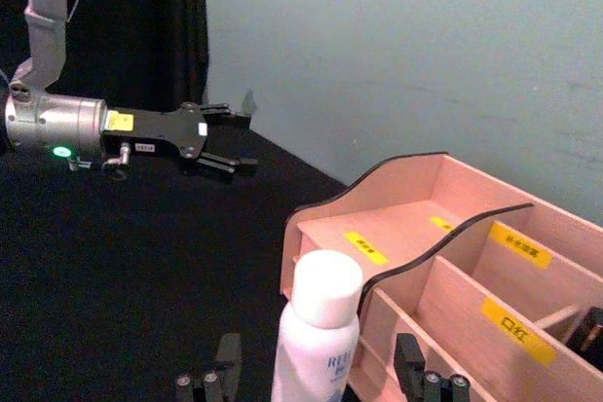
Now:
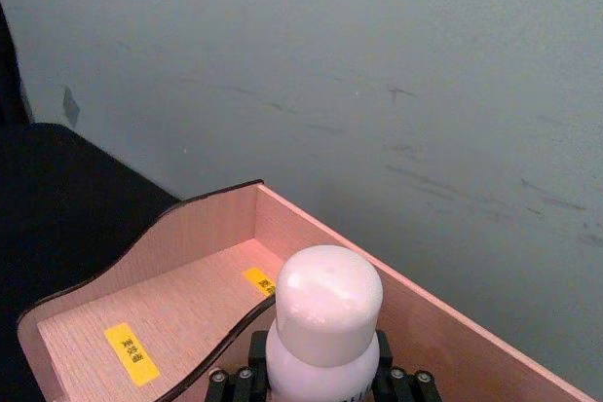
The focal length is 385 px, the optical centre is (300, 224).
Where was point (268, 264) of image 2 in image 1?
[446, 216]
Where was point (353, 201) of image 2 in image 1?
[516, 180]
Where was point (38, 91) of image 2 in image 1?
[220, 94]
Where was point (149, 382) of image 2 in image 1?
[384, 263]
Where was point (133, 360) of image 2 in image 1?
[369, 252]
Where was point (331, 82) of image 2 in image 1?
[512, 80]
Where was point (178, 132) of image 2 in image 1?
[351, 125]
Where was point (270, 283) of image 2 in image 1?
[451, 228]
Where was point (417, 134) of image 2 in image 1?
[591, 121]
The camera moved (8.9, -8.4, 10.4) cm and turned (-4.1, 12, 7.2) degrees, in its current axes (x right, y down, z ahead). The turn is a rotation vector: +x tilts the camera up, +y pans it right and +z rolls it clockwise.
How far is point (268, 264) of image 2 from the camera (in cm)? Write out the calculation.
Match in image 1: (446, 216)
Lens distortion: small
Corrected for the turn = (446, 216) rotated by (4.1, -12, -7.2) degrees = (356, 177)
Shift in x = 356 - 268 = 88 px
Pixels from centre = 356 - 300 = 56 px
Depth = (focal length × move right - pixels from centre × move ahead) / shift = (385 × 8.9 - 56 × 10.4) / 88 = (3426.5 - 582.4) / 88 = 2844.1 / 88 = 32.3 cm
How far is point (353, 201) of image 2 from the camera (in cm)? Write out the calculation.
Match in image 1: (516, 180)
Lens distortion: small
Corrected for the turn = (516, 180) rotated by (4.1, -12, -7.2) degrees = (414, 137)
Shift in y = 137 - 201 = -64 px
Pixels from centre = 137 - 224 = -87 px
Depth = (focal length × move down - pixels from centre × move ahead) / shift = (385 × (-8.4) - (-87) × 10.4) / (-64) = (-3234 - (-904.8)) / (-64) = -2329.2 / (-64) = 36.4 cm
